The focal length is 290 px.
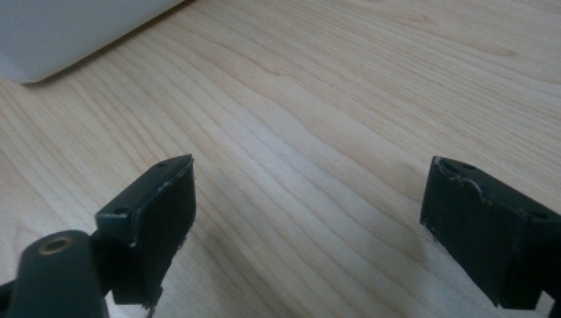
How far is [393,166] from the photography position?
12.1 centimetres

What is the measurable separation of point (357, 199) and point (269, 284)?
4.6cm

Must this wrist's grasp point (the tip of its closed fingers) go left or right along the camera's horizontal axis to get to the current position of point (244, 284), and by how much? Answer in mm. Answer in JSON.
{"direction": "left", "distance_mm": 21}

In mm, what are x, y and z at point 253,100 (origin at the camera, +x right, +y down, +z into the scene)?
(-13, -29, 143)

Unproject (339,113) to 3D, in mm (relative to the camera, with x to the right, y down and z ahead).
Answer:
(28, -22, 137)

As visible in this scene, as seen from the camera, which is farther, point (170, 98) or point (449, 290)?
point (170, 98)

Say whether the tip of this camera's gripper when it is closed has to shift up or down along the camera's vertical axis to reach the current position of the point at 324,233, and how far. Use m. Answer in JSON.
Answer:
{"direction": "down", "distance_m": 0.021}

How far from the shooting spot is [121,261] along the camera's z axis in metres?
0.063

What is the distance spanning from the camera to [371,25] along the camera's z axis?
0.172 m

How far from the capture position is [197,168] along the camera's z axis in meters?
0.123

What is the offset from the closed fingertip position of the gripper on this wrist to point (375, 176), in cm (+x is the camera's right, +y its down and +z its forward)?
(3.0, 0.1, 0.6)

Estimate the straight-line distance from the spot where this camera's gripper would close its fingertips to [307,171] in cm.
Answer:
0.9

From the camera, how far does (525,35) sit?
16.3 cm

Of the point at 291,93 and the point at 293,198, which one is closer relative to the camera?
the point at 293,198

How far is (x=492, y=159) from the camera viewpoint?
0.121 meters

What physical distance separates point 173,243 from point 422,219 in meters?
0.085

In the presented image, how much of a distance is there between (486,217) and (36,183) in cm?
16.2

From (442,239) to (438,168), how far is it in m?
0.021

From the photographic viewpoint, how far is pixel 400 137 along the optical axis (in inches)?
5.06

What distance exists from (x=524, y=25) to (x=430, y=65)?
0.071 meters

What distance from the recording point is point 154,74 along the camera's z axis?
0.508ft

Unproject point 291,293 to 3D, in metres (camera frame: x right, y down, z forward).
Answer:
(0.004, 0.045, 0.096)

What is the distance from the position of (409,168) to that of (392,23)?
0.336 feet

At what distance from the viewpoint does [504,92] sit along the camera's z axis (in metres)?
0.141

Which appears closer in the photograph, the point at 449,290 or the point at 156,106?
the point at 449,290
